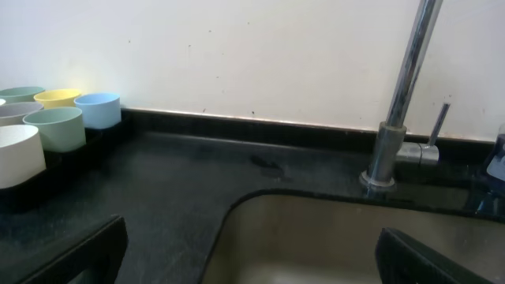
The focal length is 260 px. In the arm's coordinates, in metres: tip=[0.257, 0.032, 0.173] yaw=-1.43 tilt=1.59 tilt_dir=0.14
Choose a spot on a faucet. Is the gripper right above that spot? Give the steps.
Faucet: at (393, 150)
Where the gripper would land: below the picture
Error right in the picture ≈ 0.204 m
Error up in the picture ≈ 0.266 m
Picture right, in the arm's axes = (cos(yaw), sin(yaw)) = (cos(-1.43), sin(-1.43)) = (0.140, -0.990)
Picture up, in the arm's axes = (-sin(yaw), cos(yaw)) = (0.990, 0.140)
Move = error right × picture right + error up × picture up = 0.204 × (0.140, -0.990) + 0.266 × (0.990, 0.140) = (0.292, -0.165) m
Goal = tip + move = (0.257, 0.032) + (0.292, -0.165) = (0.549, -0.133) m
Length of the move = √(0.292² + (-0.165)²) = 0.335 m
Lined up (within 0.02 m)? 0.335 ≥ 0.02, so no
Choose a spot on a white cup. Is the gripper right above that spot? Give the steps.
White cup: at (21, 153)
Where the gripper would land: below the picture
Error right in the picture ≈ -0.296 m
Error up in the picture ≈ 0.211 m
Picture right, in the arm's axes = (cos(yaw), sin(yaw)) = (cos(-1.43), sin(-1.43)) = (0.140, -0.990)
Picture up, in the arm's axes = (-sin(yaw), cos(yaw)) = (0.990, 0.140)
Move = error right × picture right + error up × picture up = -0.296 × (0.140, -0.990) + 0.211 × (0.990, 0.140) = (0.167, 0.323) m
Goal = tip + move = (0.257, 0.032) + (0.167, 0.323) = (0.424, 0.355) m
Length of the move = √(0.167² + 0.323²) = 0.364 m
Lined up (within 0.02 m)? 0.364 ≥ 0.02, so no
